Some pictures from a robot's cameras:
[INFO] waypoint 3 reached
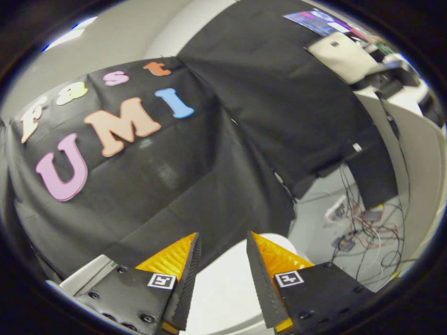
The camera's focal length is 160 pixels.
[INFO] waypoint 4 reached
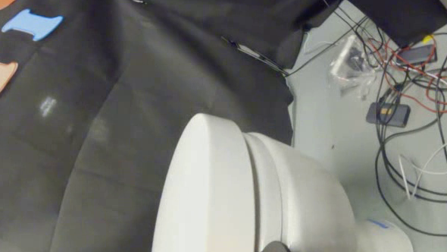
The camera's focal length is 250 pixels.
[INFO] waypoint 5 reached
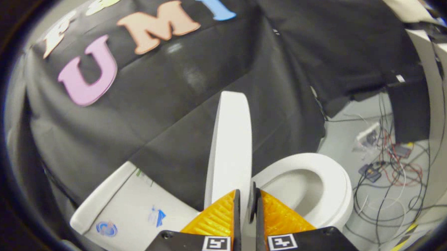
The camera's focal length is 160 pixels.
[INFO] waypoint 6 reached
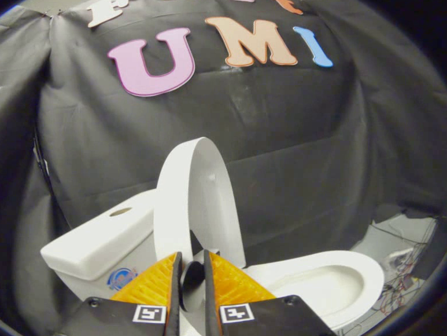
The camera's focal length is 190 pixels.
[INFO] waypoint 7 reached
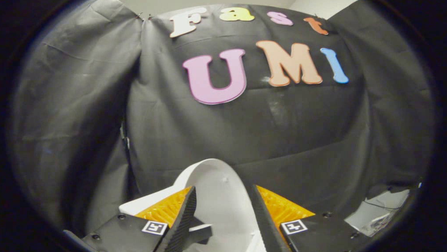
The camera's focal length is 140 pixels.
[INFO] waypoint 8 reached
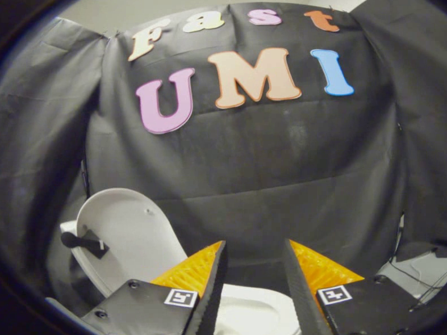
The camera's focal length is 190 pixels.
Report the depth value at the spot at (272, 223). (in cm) The depth is 69 centimetres.
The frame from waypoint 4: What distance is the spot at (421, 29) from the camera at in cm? About 44 centimetres.
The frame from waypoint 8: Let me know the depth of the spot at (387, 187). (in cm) Around 60 centimetres.
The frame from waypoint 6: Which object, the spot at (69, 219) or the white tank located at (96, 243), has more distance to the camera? The spot at (69, 219) sits farther back.
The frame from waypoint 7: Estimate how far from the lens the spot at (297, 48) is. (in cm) 62 centimetres.
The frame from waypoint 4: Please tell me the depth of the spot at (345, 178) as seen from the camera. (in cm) Its depth is about 56 centimetres.
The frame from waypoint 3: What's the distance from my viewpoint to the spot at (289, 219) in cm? That's 101 centimetres.
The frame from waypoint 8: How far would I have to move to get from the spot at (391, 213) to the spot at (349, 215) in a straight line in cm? 26 centimetres
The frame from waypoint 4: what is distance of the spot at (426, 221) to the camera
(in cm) 30 centimetres from the camera.
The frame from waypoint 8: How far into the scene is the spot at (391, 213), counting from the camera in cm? Around 60 centimetres.
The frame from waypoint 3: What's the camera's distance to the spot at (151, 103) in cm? Roughly 79 centimetres.
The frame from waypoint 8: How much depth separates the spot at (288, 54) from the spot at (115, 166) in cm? By about 14 centimetres.
